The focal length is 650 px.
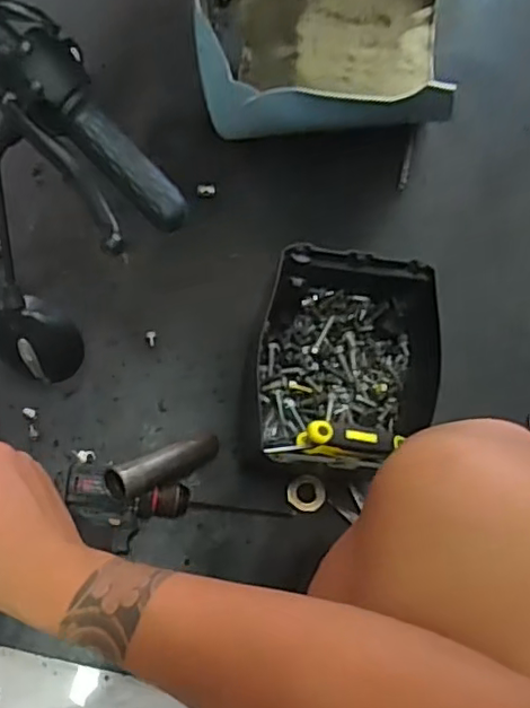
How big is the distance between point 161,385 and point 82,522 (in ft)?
0.65

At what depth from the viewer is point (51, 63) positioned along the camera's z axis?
557 millimetres

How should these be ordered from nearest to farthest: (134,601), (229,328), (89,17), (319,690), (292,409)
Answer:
(319,690) → (134,601) → (292,409) → (229,328) → (89,17)

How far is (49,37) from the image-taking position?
0.56 m

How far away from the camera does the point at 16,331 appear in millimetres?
670

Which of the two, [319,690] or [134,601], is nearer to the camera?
[319,690]

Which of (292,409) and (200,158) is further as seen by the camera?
(200,158)

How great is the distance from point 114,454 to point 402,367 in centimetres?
34.1

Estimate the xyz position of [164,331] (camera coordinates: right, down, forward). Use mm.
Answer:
(-126, -20, 814)

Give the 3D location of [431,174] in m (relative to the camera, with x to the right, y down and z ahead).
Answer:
(0.199, -0.207, 0.947)

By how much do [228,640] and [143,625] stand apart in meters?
0.04

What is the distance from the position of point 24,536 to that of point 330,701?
0.601ft

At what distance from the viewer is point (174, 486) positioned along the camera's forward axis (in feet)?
2.35

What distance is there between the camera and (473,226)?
36.76 inches

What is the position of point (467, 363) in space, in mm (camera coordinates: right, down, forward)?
(242, 24, 876)

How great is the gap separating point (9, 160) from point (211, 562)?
0.53 m

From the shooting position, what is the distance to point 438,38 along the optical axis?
1012 millimetres

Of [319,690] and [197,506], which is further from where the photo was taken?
[197,506]

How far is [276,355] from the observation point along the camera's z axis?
734 millimetres

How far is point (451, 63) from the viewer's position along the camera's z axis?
3.269ft

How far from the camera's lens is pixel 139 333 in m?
0.81

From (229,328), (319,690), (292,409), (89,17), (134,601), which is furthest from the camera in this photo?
(89,17)

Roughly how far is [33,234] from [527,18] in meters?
0.70
